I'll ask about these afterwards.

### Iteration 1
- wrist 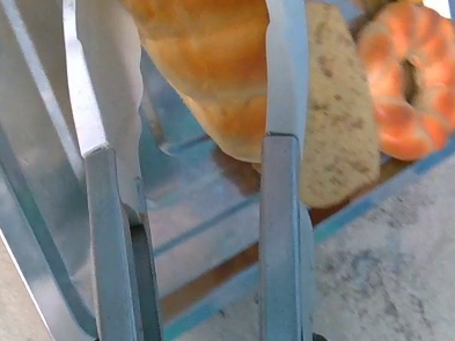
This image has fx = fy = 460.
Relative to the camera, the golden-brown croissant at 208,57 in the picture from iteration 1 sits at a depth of 13 centimeters.

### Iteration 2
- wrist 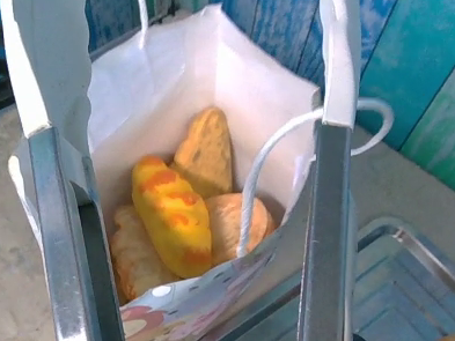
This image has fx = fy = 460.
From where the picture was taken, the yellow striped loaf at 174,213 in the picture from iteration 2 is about 35 centimeters away.
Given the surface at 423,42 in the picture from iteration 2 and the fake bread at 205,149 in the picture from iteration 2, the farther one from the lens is the surface at 423,42 in the picture from iteration 2.
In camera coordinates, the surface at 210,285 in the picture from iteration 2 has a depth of 24 centimeters.
